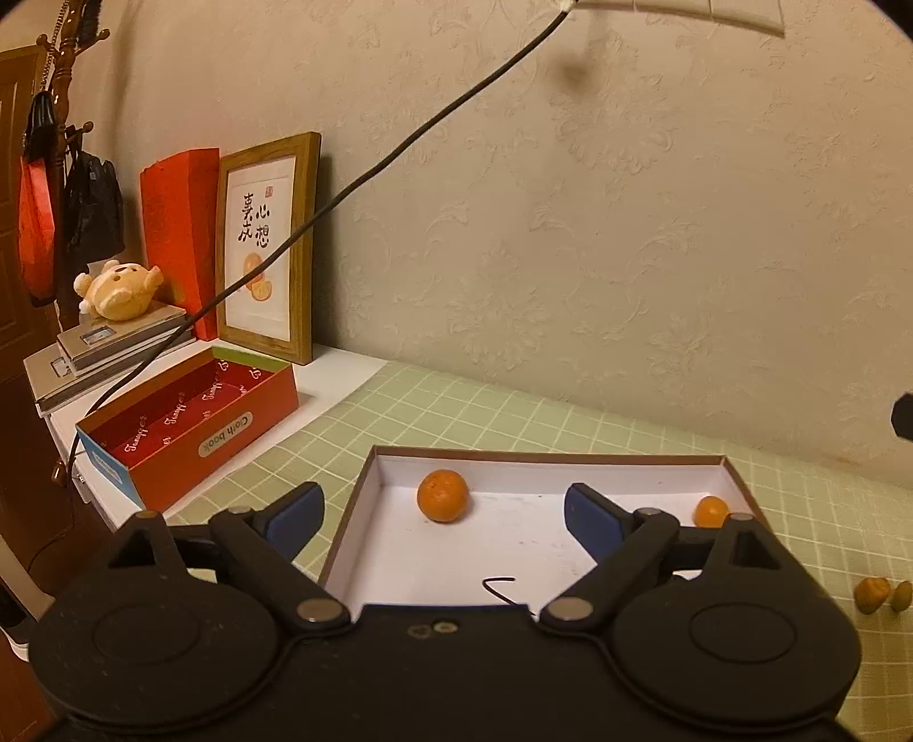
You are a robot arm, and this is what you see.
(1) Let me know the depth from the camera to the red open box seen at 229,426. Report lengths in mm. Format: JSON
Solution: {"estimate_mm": 403}
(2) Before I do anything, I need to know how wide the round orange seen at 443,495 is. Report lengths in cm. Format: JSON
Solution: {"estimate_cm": 4.4}
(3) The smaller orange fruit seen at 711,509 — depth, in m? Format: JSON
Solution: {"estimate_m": 0.303}
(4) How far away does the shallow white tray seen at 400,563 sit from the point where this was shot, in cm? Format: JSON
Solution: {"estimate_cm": 30.6}
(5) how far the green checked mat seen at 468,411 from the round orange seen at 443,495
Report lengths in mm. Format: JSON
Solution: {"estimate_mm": 173}
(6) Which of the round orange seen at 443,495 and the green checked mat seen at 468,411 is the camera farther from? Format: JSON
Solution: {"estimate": "green checked mat"}
